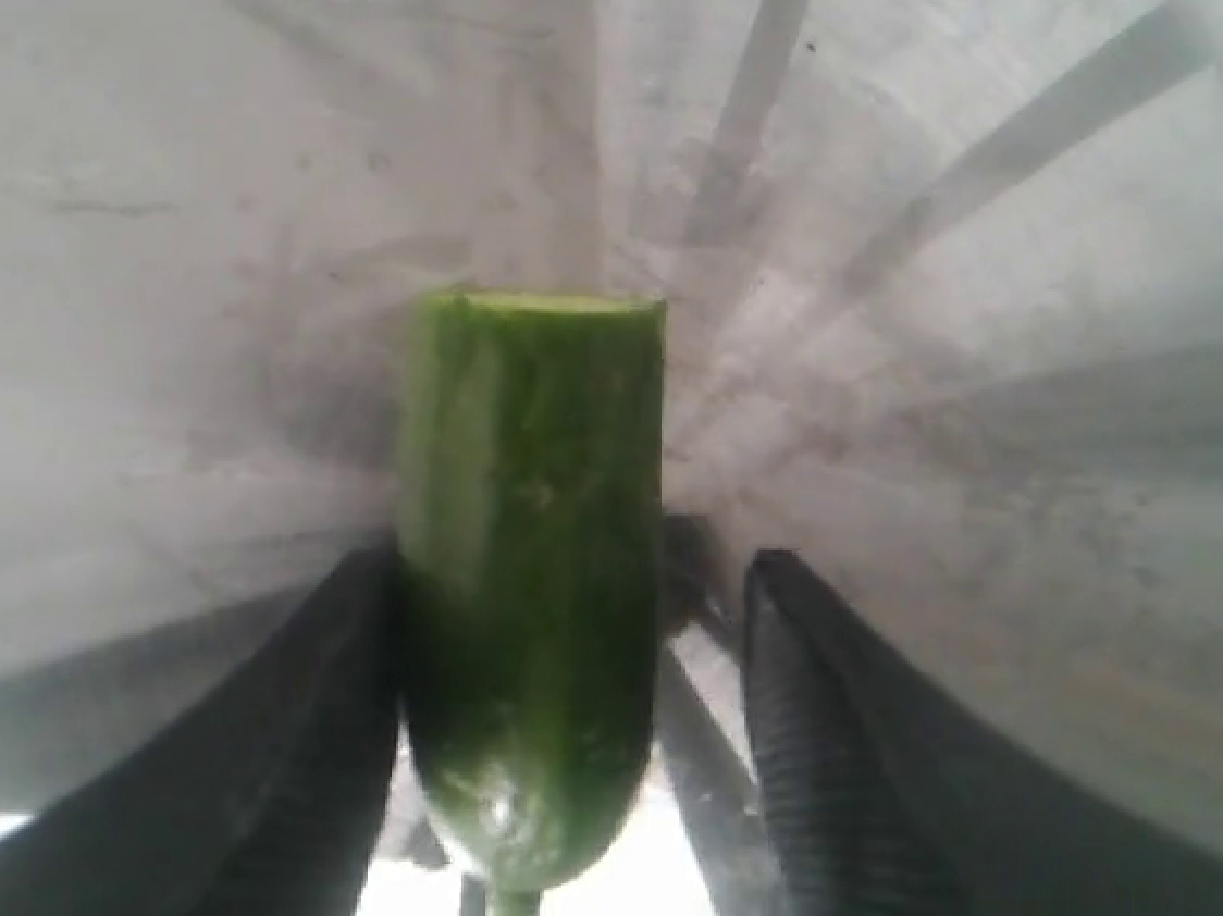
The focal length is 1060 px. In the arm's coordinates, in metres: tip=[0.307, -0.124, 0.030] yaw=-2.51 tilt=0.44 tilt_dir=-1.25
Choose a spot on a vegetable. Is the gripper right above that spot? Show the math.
Vegetable: at (536, 392)
Where the gripper would land: (576, 668)
Error right in the image: about -0.007 m
Error up in the image: about 0.030 m
Image right, in the arm's axes = (cos(yaw), sin(yaw)) = (cos(-2.51), sin(-2.51)) = (-0.807, -0.590)
Image up, in the arm's axes = (-sin(yaw), cos(yaw)) = (0.590, -0.807)
Move = error right * image right + error up * image up = -0.007 * (-0.807, -0.590) + 0.030 * (0.590, -0.807) = (0.023, -0.020) m
Target = tip + move = (0.307, -0.124) + (0.023, -0.020) = (0.330, -0.144) m
Length of the move = sqrt(0.023^2 + (-0.020)^2) = 0.030 m
Lined up (within 0.02 m)? 0.030 >= 0.02, so no
